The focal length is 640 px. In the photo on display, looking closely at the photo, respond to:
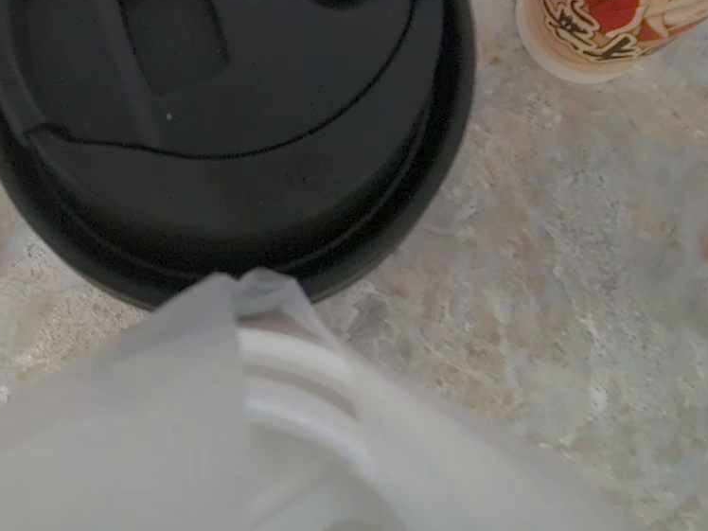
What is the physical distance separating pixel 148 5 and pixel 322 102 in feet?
0.112

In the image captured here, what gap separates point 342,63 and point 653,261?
0.234 metres

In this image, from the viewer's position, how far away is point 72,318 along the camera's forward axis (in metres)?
0.263

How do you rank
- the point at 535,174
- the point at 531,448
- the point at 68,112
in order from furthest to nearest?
the point at 535,174 > the point at 531,448 > the point at 68,112

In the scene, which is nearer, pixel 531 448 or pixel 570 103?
pixel 531 448

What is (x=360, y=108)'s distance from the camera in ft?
0.356

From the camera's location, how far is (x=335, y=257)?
117 millimetres

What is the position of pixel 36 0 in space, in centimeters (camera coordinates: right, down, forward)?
(-5.5, -4.2, 10.0)

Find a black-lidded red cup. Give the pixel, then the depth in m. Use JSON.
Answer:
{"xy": [220, 56], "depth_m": 0.105}

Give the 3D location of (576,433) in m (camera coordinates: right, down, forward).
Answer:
(0.088, 0.065, 0.287)

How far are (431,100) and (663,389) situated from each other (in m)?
0.219

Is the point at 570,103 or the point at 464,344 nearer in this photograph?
the point at 464,344

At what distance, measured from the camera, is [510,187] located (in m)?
0.300

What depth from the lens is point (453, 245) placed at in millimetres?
293

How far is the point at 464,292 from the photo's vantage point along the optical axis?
29.0cm

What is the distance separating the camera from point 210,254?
0.342 feet

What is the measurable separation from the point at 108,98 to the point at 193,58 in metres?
0.016

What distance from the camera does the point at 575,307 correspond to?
296 mm
